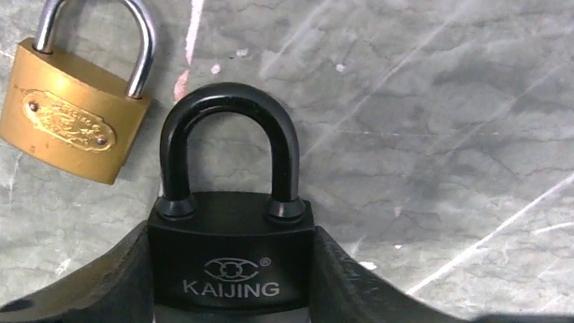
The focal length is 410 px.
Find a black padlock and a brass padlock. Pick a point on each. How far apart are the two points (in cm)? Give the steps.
Black padlock: at (230, 238), depth ≈ 12.0 cm
Brass padlock: at (73, 108), depth ≈ 11.3 cm
Offset across the image ≈ 5.7 cm
Depth offset = 12.0 − 11.3 = 0.7 cm
Total distance = √(offset across the image² + depth offset²) = √(5.7² + 0.7²) = 5.7 cm
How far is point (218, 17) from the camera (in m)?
0.110
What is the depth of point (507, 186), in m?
0.140
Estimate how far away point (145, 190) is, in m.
0.142
